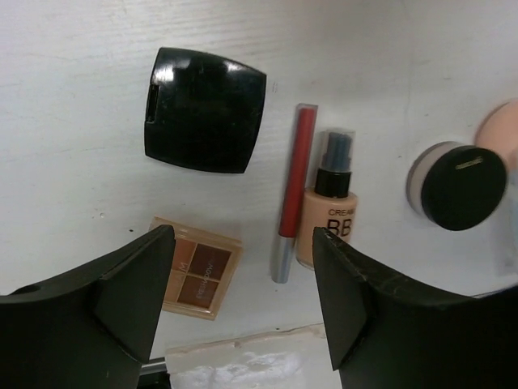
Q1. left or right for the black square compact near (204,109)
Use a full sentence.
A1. To line up with the black square compact near (204,109), the gripper must shift left.

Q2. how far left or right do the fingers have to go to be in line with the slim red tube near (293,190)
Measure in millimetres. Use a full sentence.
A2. The lateral shift required before the jaws line up with the slim red tube near (293,190) is 33 mm right.

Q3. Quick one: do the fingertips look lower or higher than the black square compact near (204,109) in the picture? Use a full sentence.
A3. The fingertips are lower in the picture.

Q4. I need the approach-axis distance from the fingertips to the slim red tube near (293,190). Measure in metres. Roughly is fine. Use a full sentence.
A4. In the pointing direction, the distance still to close between the jaws and the slim red tube near (293,190) is 0.06 m.

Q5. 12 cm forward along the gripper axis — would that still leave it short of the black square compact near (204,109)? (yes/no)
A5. no

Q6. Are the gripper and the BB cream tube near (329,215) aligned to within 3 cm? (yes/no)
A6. no

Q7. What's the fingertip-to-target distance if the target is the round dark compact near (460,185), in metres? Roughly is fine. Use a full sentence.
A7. The Euclidean distance from the gripper fingertips to the round dark compact near (460,185) is 0.17 m.

